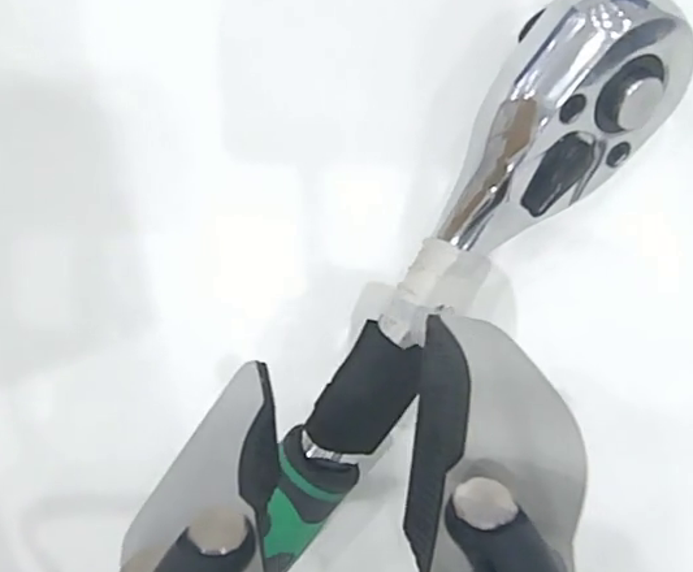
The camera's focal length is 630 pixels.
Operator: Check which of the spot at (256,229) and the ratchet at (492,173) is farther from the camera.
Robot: The spot at (256,229)
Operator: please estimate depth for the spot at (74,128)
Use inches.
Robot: Approx. 6.8 inches
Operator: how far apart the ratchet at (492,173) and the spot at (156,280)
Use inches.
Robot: Approx. 3.9 inches
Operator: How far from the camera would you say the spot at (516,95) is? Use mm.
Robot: Approx. 121 millimetres
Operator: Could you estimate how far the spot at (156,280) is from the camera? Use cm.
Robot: Approx. 17.5 centimetres
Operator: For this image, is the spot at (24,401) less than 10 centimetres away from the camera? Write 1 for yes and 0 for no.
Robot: 0
